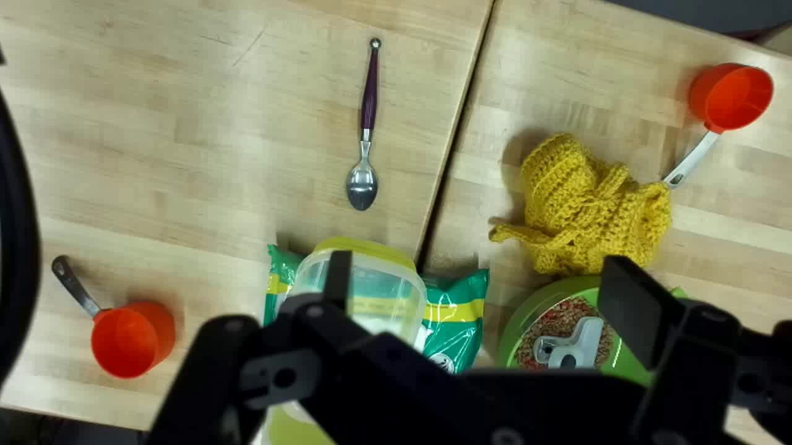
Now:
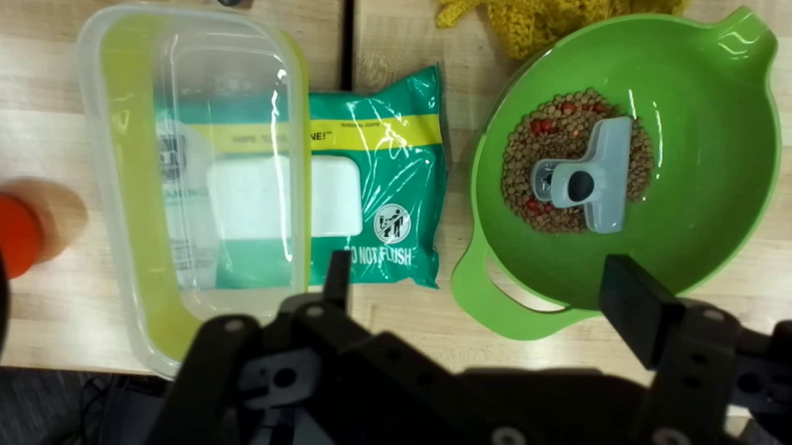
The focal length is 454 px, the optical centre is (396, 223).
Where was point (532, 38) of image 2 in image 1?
[552, 266]
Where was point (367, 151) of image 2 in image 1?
[435, 321]
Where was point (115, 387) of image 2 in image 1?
hidden
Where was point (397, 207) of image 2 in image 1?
[445, 357]
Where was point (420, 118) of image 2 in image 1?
[472, 302]
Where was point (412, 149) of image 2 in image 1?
[464, 323]
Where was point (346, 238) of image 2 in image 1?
hidden
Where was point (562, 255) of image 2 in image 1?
hidden
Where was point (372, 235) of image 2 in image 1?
hidden
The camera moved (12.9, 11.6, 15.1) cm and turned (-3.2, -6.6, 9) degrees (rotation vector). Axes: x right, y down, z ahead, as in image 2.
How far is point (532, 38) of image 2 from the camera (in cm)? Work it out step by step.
Match in image 1: (552, 266)
Lens distortion: small
Corrected for the turn = (552, 266) rotated by (3.2, 6.6, -9) degrees = (616, 212)
Parallax in y = 212 - 38 = 174 px
Pixels from centre = 212 - 223 = -11 px
Depth = (focal length * move down - pixels from centre * move ahead) / parallax = (454 * 11.6 - (-11) * 15.1) / 174 = (5266.4 - (-166.1)) / 174 = 5432.5 / 174 = 31.2 cm
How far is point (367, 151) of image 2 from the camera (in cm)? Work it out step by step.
Match in image 1: (435, 321)
Lens distortion: small
Corrected for the turn = (435, 321) rotated by (3.2, 6.6, -9) degrees = (501, 285)
Parallax in x = 501 - 367 = 134 px
Pixels from centre = 501 - 396 = 105 px
Depth = (focal length * move right - pixels from centre * move ahead) / parallax = (454 * 12.9 - 105 * 15.1) / 134 = (5856.6 - 1585.5) / 134 = 4271.1 / 134 = 31.9 cm
